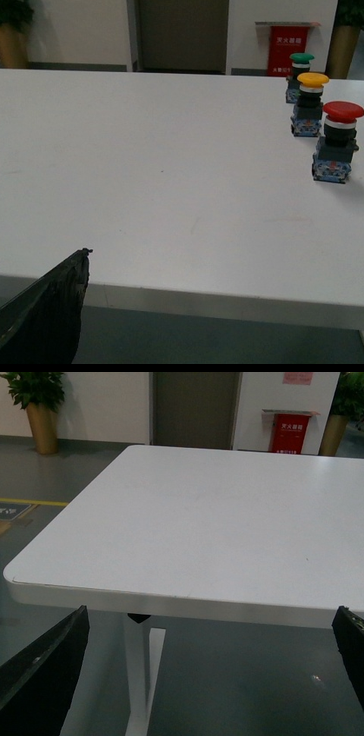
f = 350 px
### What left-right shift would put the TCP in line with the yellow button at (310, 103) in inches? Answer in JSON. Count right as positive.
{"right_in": 5.2}

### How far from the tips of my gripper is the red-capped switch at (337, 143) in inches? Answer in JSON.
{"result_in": 10.6}

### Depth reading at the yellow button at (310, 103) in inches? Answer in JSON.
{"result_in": 17.1}

